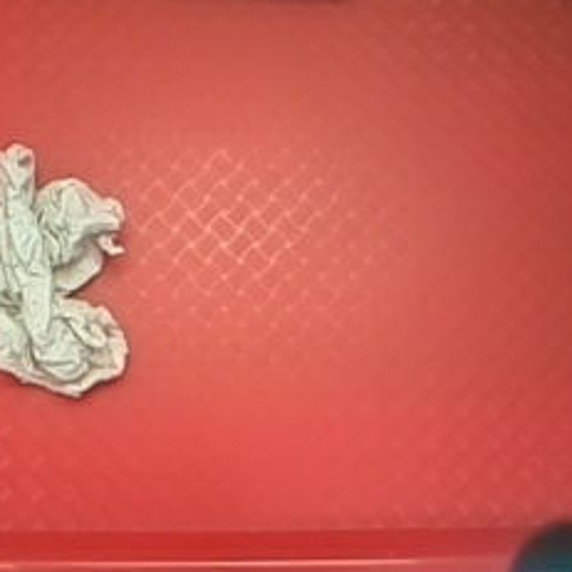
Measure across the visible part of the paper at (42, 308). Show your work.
Real size ≈ 7.3 cm
Edge pixels: (40, 186), (44, 386)
Apparent size = √((44 − 40)² + (386 − 186)²) = 200 px
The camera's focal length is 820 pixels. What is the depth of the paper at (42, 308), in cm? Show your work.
Depth = focal length × real size ÷ apparent size = 820 × 7.3 ÷ 200 = 29.9 cm
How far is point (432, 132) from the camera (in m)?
0.307
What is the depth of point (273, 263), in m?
0.301
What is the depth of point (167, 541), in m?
0.288
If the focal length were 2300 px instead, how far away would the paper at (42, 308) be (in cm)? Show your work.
Depth = focal length × real size ÷ apparent size = 2300 × 7.3 ÷ 200 = 84.0 cm
